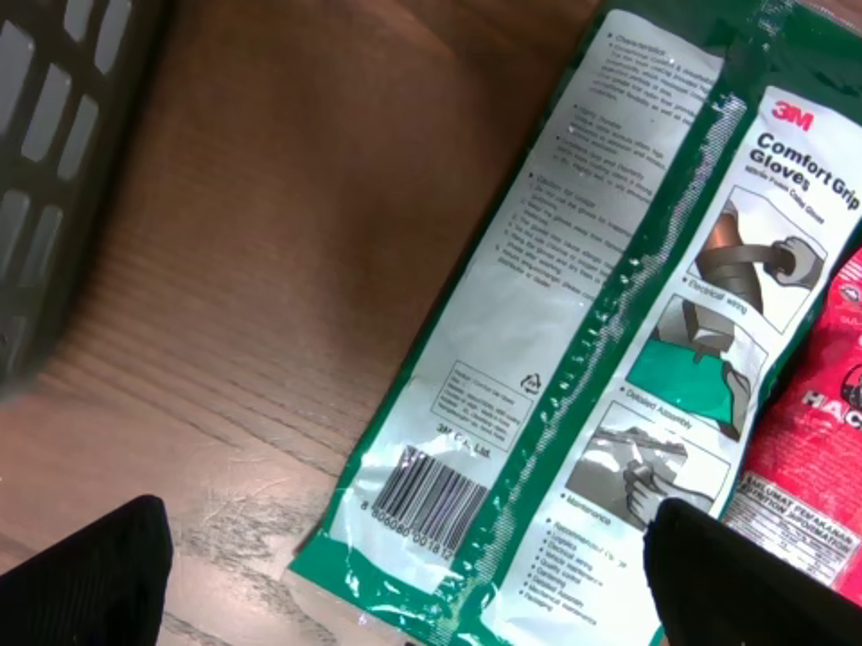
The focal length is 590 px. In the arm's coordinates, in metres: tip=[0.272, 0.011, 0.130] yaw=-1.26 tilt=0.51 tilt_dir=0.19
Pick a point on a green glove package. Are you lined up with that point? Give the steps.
Green glove package: pixel (733, 126)
Where the gripper would land: (374, 432)
Gap right in the picture ≈ 0.136 m
Gap up in the picture ≈ 0.119 m
Picture right, in the arm's axes = (cos(yaw), sin(yaw)) = (cos(-1.26), sin(-1.26)) = (0.306, -0.952)
Picture up, in the arm's axes = (-sin(yaw), cos(yaw)) = (0.952, 0.306)
Move = gap right × picture right + gap up × picture up = 0.136 × (0.306, -0.952) + 0.119 × (0.952, 0.306) = (0.155, -0.093) m
New position = tip + move = (0.272, 0.011) + (0.155, -0.093) = (0.427, -0.082) m
Length of the move = √(0.155² + (-0.093)²) = 0.181 m
Lined up (within 0.02 m)? 0.181 ≥ 0.02, so no
